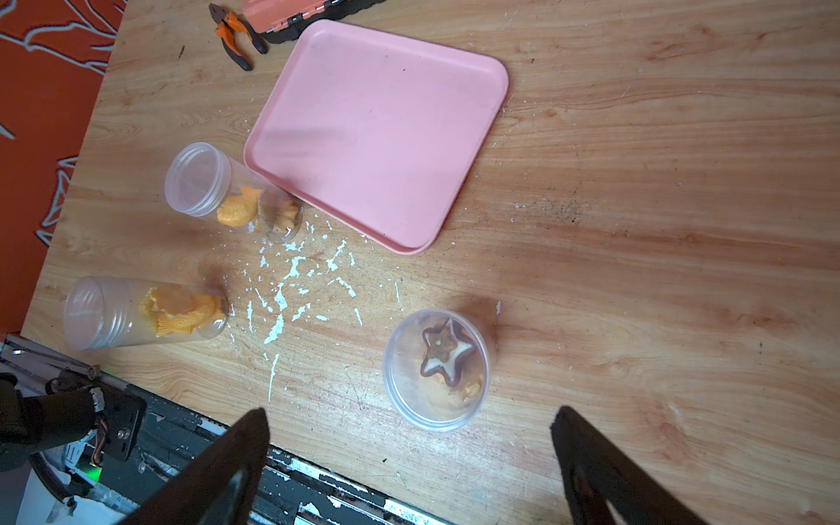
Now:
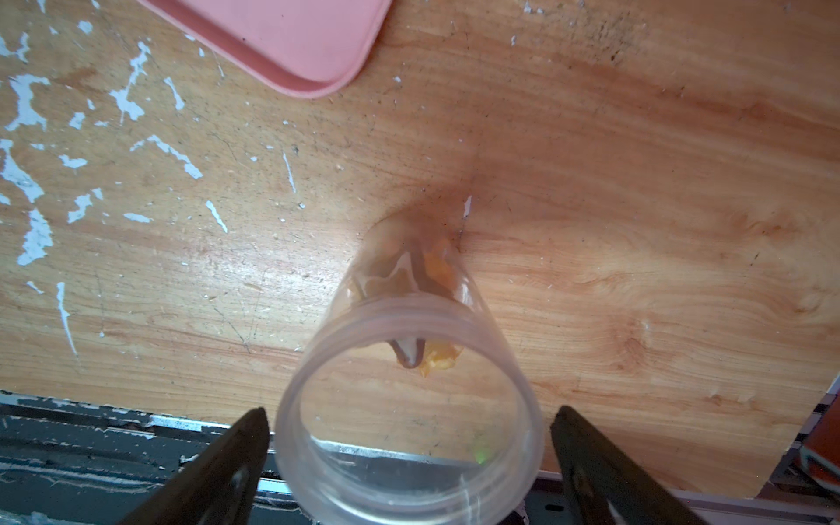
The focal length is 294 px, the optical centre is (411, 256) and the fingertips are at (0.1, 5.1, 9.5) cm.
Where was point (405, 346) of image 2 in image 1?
[447, 367]
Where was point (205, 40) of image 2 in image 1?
[368, 235]
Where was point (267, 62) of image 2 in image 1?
[392, 242]
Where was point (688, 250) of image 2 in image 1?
[686, 339]
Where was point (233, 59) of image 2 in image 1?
[378, 242]
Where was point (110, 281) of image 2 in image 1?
[299, 354]
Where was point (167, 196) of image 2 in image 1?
[338, 306]
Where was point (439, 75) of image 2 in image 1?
[474, 239]
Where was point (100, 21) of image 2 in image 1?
[330, 234]
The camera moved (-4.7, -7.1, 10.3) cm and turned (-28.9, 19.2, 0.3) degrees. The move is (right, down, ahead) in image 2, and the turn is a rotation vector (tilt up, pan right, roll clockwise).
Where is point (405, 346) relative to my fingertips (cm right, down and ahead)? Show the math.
Match in image 1: (447, 367)
Lens distortion: small
Corrected for the turn = (447, 367) rotated by (28.9, -19.2, -0.3) degrees = (346, 213)
Disparity in y = 213 - 346 = -133 px
Pixels from centre = 213 - 256 = -43 px
Depth = (focal length · move down - pixels from centre · move ahead) / disparity = (294 · (-7.1) - (-43) · 10.3) / (-133) = (-2087.4 - (-442.9)) / (-133) = -1644.5 / (-133) = 12.4 cm
Right of the camera ≈ -0.2 cm
Down from the camera ≈ 3.6 cm
Offset = (right, down, depth) - fingertips = (-0.2, 3.6, 12.4) - (0.1, 5.1, 9.5) = (-0.3, -1.5, 2.9) cm
Between the fingers? no
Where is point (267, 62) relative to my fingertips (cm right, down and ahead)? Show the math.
Match in image 1: (392, 242)
Lens distortion: small
Corrected for the turn = (392, 242) rotated by (28.9, -19.2, -0.3) degrees = (270, 64)
Disparity in x = 270 - 267 = 3 px, too small to triangulate
Depth by eye ≈ 14.9 cm
Right of the camera ≈ -7.3 cm
Down from the camera ≈ -9.2 cm
Offset = (right, down, depth) - fingertips = (-7.3, -9.2, 14.9) - (0.1, 5.1, 9.5) = (-7.4, -14.3, 5.4) cm
Between the fingers? no
